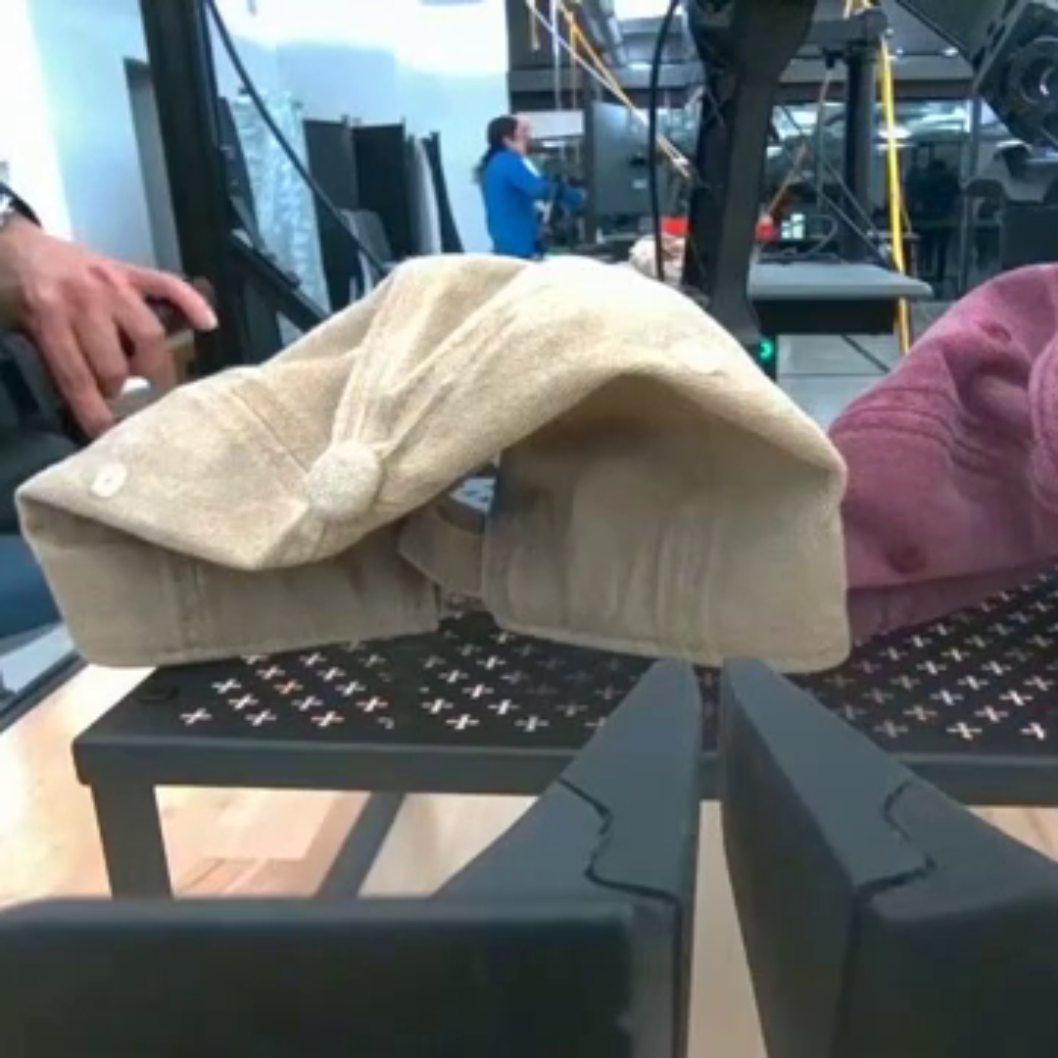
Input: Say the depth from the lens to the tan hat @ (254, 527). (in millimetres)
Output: 212
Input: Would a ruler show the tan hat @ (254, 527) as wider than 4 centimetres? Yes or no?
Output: yes
